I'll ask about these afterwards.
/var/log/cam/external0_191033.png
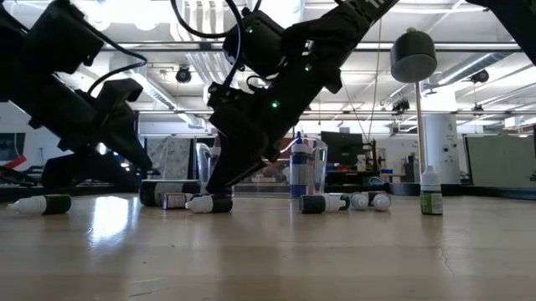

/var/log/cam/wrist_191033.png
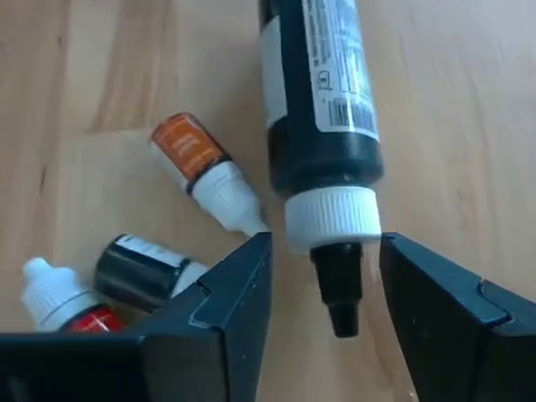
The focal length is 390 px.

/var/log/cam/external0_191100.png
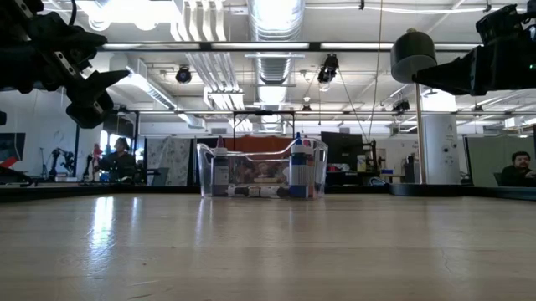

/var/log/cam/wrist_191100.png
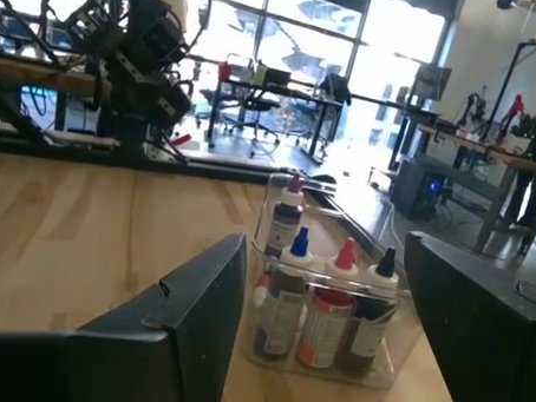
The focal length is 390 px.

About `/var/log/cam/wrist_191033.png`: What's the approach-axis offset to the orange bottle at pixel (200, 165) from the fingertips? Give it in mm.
17 mm
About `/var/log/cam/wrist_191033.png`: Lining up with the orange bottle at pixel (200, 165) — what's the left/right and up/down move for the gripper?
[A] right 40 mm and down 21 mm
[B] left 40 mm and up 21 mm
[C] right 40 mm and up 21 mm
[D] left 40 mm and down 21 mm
[B]
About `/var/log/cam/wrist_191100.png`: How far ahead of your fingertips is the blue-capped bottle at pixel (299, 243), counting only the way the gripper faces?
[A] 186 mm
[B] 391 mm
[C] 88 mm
[A]
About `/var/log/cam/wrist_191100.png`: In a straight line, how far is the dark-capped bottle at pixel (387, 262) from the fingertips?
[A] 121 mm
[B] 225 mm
[B]
